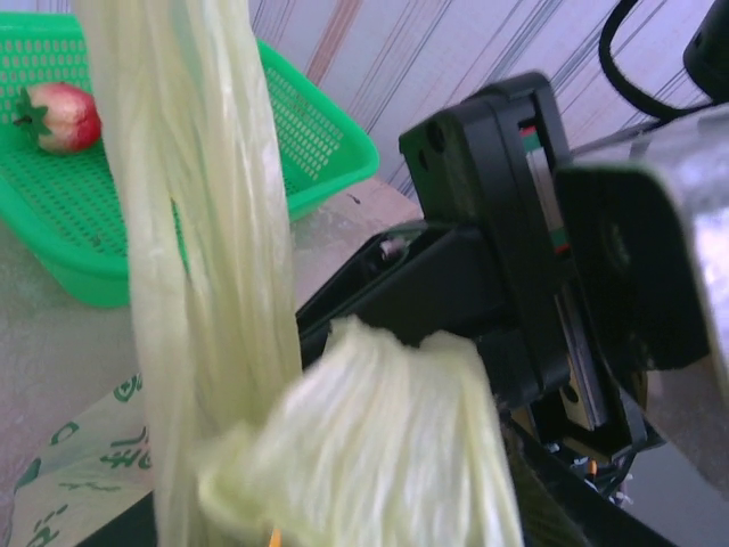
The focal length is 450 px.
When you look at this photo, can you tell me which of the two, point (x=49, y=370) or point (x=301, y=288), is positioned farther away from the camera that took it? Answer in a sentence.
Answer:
Point (x=301, y=288) lies farther out.
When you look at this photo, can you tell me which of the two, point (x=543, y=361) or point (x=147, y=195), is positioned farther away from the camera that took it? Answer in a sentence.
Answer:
Point (x=543, y=361) lies farther out.
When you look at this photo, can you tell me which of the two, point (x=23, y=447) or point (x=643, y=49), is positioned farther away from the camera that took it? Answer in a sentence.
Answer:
Point (x=643, y=49) lies farther out.
